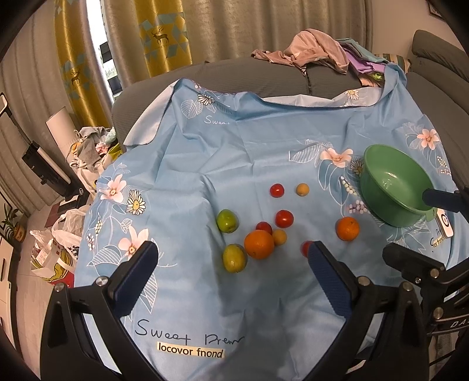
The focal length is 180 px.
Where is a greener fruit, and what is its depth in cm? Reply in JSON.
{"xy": [227, 221], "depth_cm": 29.4}
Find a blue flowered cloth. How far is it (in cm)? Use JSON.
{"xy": [204, 152], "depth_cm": 46.7}
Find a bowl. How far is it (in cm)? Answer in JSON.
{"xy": [386, 199], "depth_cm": 23.1}
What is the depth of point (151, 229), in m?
0.32
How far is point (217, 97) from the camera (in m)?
0.50
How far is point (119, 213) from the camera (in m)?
0.34
